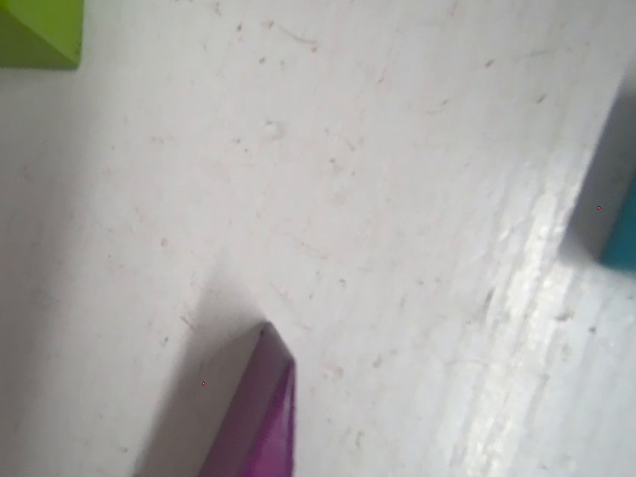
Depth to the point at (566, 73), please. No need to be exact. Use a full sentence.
Looking through the camera, the point at (566, 73) is about 10 cm away.
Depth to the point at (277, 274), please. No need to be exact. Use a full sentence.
Looking through the camera, the point at (277, 274) is about 10 cm away.
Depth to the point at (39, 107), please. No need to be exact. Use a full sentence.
Looking through the camera, the point at (39, 107) is about 9 cm away.
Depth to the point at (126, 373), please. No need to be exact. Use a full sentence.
Looking through the camera, the point at (126, 373) is about 10 cm away.
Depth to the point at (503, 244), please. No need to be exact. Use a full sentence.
Looking through the camera, the point at (503, 244) is about 10 cm away.
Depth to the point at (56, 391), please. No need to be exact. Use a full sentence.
Looking through the camera, the point at (56, 391) is about 9 cm away.
